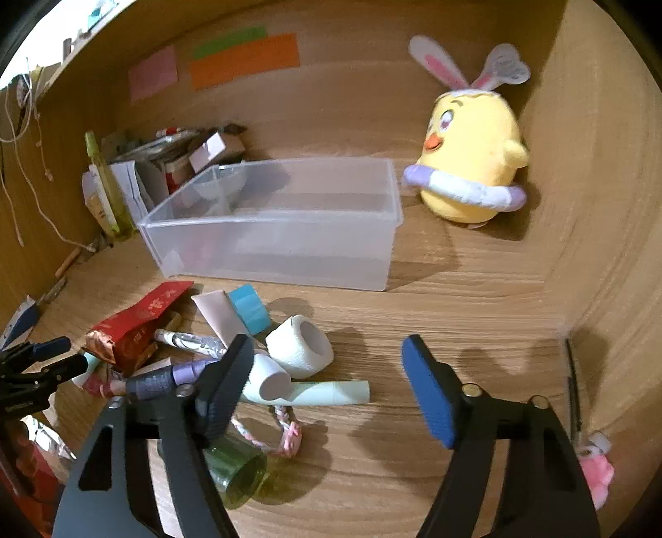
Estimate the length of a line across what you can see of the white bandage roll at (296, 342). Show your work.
Physical size ~ 3.8 cm
Opposite edges: (281, 324), (319, 371)
Size in pixels = sqrt((319 - 281)**2 + (371 - 324)**2) = 60 px
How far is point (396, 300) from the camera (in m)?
0.22
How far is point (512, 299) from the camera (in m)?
0.20
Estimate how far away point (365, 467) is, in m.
0.12
